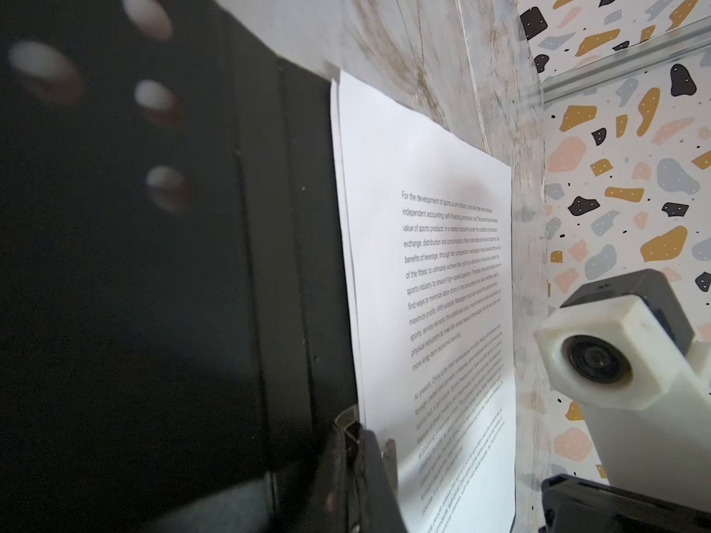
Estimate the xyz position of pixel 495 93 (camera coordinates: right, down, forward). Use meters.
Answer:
(0.126, -0.145, 0.275)

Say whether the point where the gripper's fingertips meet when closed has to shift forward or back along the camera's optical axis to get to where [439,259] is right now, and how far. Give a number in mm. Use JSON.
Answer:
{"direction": "forward", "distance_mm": 67}

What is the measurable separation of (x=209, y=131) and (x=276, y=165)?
0.018 meters

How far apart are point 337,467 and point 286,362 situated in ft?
0.092

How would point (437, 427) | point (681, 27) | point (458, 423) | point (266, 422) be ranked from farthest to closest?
point (681, 27) > point (458, 423) > point (437, 427) > point (266, 422)

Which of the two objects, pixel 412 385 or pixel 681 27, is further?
pixel 681 27

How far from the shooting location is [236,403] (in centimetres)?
6.9

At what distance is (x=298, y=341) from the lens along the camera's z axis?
0.280ft

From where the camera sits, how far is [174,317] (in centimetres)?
6.0

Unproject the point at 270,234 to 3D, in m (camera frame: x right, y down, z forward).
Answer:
(-0.023, -0.008, 0.079)

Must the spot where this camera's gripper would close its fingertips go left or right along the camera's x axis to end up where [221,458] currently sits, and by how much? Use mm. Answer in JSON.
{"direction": "left", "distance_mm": 29}

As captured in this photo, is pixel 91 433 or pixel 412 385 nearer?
pixel 91 433

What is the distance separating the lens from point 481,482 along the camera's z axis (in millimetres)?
203

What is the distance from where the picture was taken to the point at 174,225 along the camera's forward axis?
2.39 inches

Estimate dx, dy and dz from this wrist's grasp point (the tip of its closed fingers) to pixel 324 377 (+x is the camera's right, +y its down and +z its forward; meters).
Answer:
(-0.009, -0.022, 0.000)

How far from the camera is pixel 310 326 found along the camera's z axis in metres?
0.089

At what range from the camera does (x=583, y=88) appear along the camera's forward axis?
532 mm

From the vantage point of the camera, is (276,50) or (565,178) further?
(565,178)

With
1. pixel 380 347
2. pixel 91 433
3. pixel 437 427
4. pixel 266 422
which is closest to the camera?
pixel 91 433

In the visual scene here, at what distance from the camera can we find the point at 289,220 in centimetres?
8.4

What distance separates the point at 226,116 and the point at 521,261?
35.5cm

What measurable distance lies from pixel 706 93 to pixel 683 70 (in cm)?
4.6

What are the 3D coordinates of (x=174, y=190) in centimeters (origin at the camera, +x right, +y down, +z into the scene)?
(-3.7, -1.4, 6.1)

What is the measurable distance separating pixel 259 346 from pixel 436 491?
138 millimetres

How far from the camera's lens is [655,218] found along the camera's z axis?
19.04 inches

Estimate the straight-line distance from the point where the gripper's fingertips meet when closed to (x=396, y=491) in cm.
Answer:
4.6

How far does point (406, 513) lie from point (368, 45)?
0.604ft
